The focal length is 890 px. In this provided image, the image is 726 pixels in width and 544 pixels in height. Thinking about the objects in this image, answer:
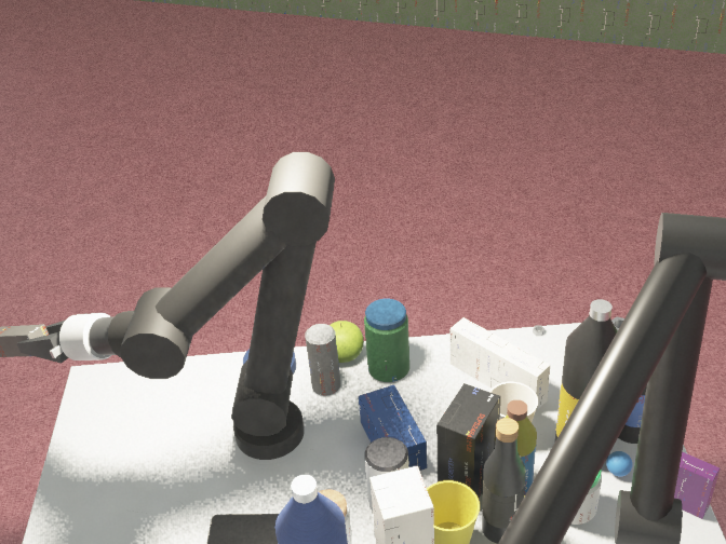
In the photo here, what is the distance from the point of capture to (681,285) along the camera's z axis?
3.264 ft

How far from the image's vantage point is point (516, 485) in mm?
1266

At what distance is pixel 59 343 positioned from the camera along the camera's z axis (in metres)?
1.354

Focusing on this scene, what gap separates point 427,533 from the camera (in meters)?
1.195

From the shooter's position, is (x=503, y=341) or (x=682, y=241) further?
(x=503, y=341)

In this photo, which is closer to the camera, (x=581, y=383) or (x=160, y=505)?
(x=581, y=383)

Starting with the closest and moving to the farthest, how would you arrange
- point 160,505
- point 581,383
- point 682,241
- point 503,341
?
1. point 682,241
2. point 581,383
3. point 160,505
4. point 503,341

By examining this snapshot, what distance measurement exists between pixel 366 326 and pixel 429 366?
167mm

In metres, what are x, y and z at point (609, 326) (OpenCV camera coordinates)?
(0.357, 0.079, 1.297)

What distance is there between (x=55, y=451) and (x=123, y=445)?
118mm

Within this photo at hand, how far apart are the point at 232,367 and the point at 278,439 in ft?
0.787

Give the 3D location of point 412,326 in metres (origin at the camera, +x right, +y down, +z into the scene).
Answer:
(0.158, 0.175, 2.869)

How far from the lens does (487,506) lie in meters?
1.311

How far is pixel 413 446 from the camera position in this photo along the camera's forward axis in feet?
4.663

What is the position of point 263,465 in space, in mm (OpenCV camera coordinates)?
(-167, 325, 1493)

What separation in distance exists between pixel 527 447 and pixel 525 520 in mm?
414

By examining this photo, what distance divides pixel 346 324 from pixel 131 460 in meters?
0.447

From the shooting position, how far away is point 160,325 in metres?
1.233

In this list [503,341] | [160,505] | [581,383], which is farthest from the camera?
[503,341]

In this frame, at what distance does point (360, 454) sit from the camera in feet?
4.917

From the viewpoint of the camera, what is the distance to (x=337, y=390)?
5.282 feet

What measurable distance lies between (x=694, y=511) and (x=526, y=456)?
274 millimetres
